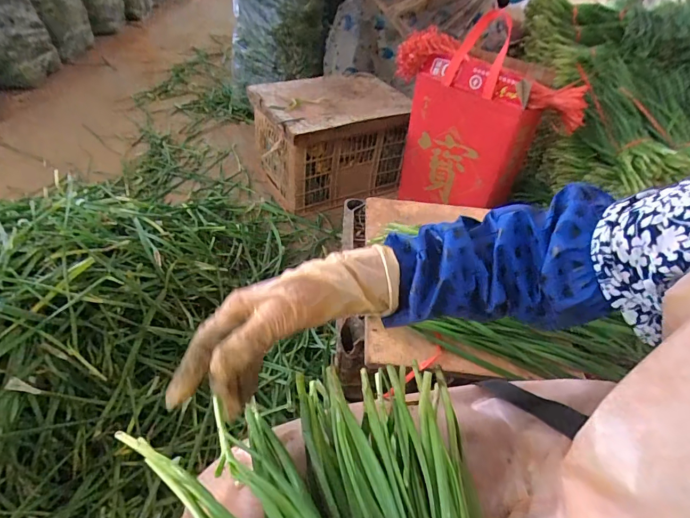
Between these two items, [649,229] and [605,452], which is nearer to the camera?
[605,452]

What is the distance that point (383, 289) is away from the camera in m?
0.326

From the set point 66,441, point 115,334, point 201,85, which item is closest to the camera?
point 66,441

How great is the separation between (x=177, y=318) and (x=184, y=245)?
0.207 m

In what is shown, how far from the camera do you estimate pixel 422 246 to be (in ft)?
1.058

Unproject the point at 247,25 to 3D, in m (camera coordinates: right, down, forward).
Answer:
(-0.363, -0.866, 1.438)

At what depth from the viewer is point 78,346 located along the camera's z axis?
24.18 inches

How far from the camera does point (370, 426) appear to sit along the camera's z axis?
12.55 inches

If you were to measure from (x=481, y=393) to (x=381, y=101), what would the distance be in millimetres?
977

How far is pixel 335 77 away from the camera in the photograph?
1.319m

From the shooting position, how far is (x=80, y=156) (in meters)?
1.423

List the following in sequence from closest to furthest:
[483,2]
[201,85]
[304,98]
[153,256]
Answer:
[153,256] → [304,98] → [483,2] → [201,85]

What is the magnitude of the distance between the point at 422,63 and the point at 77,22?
1.963m

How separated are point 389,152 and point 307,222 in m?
0.344

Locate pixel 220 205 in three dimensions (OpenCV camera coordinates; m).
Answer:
(-0.360, -0.153, 1.119)

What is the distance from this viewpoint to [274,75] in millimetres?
1550

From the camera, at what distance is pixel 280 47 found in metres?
1.409

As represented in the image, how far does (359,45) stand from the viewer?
1.360 meters

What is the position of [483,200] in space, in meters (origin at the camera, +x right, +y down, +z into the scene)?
(0.370, -0.158, 1.047)

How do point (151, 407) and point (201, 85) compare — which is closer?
point (151, 407)

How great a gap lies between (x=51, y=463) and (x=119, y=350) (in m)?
0.183

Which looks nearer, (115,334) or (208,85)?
(115,334)

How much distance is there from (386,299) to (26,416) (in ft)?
1.916
